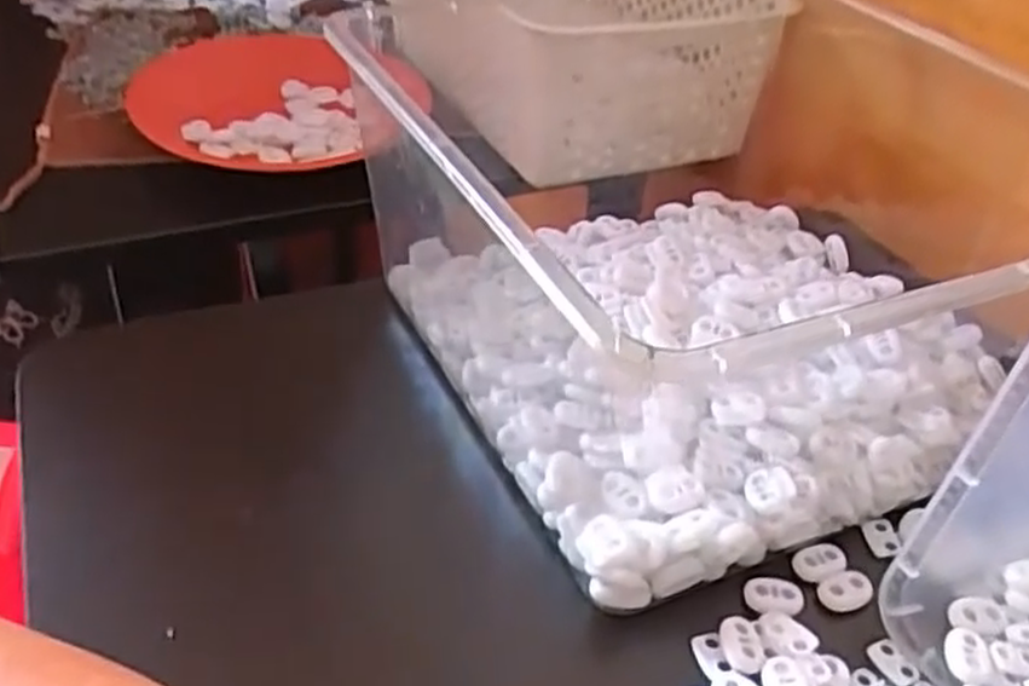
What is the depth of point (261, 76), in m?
0.635
